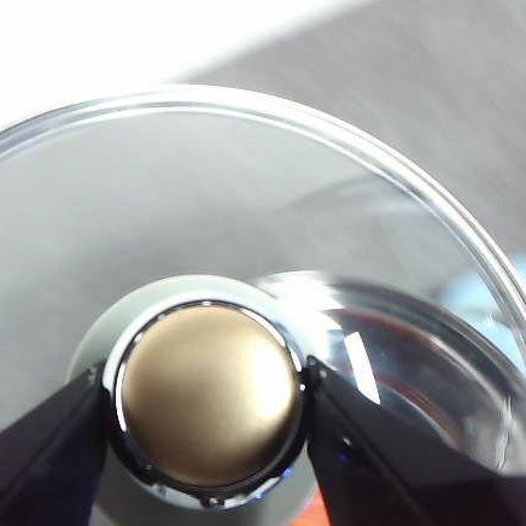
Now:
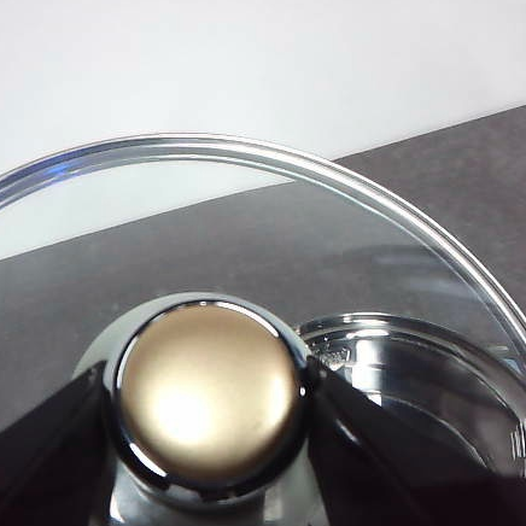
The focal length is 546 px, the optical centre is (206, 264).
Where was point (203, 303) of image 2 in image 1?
moved
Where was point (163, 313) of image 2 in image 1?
moved
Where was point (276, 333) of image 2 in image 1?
moved
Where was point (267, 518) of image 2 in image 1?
moved
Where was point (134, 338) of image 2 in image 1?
moved
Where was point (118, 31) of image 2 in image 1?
out of view
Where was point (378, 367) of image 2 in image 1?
hidden
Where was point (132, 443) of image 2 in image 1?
moved
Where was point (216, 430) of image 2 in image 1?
moved
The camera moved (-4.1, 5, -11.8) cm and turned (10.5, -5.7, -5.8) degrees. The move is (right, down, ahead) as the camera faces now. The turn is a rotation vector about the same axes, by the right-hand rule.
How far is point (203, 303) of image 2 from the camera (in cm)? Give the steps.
Match in image 1: it moved, so can't triangulate
Estimated depth ≈ 11.4 cm
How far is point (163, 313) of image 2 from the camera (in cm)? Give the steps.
Match in image 1: it moved, so can't triangulate
Estimated depth ≈ 11.3 cm
